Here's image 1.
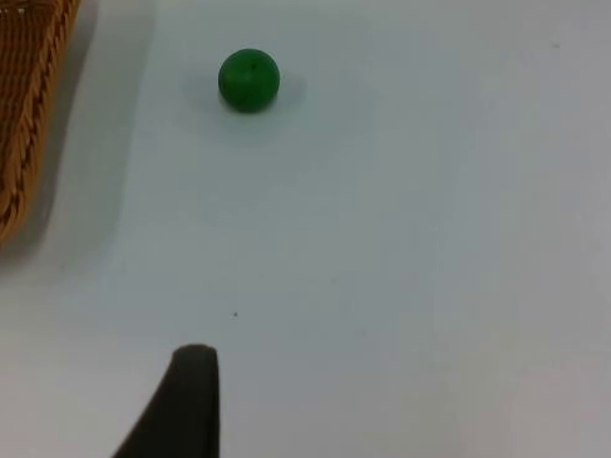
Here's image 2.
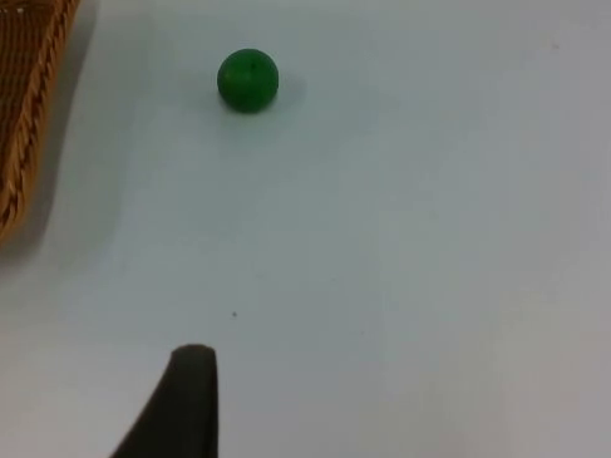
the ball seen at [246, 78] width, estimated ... 4.2 cm
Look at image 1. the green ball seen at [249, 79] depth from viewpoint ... 53.0 cm
